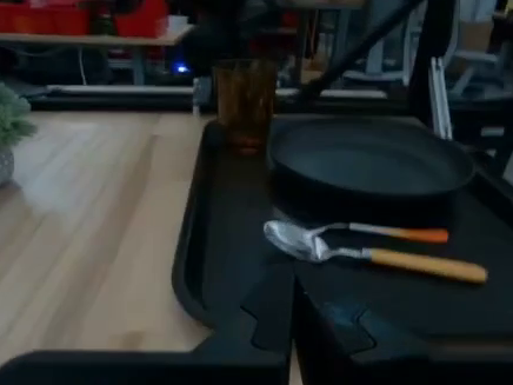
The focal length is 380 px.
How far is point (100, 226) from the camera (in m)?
0.38
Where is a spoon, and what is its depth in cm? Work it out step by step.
Pixel: (297, 240)
Edge pixels: (265, 234), (482, 282)
Apparent size = √((482 - 265)² + (282 - 234)²) = 222 px
Real size ≈ 19.0 cm
Distance = focal length · real size / apparent size = 380 · 19.0 / 222 = 32.5 cm
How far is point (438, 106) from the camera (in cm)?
64.3
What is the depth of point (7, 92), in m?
0.40
